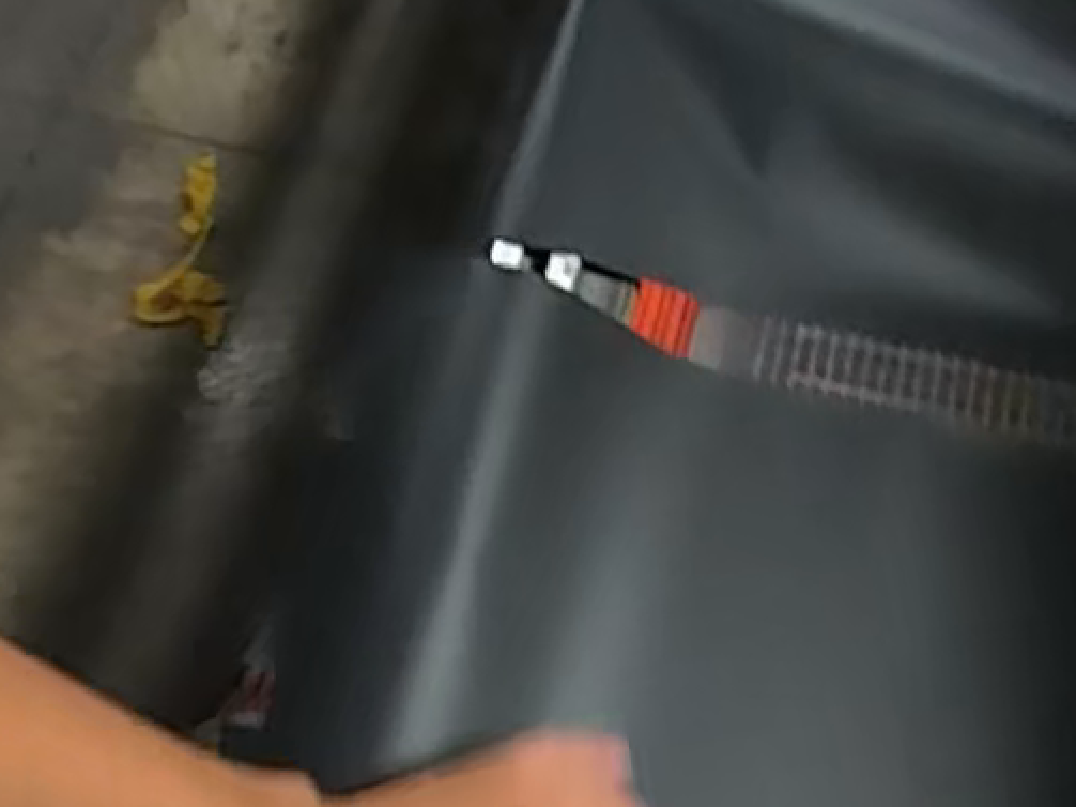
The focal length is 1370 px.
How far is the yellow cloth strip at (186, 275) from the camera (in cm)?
167.0
